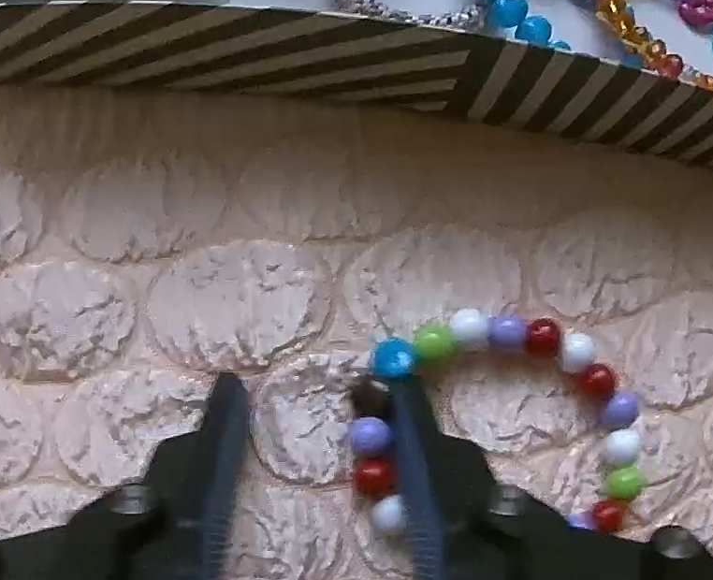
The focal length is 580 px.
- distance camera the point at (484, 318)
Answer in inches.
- Roughly 5.1 in
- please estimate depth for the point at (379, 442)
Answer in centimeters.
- Roughly 12.0 cm
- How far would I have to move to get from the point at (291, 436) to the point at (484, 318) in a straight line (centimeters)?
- Roughly 5.0 cm
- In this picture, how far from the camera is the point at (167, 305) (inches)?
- Roughly 5.0 in
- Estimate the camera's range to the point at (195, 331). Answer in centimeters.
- Roughly 12.6 cm
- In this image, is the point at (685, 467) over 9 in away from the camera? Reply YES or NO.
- NO
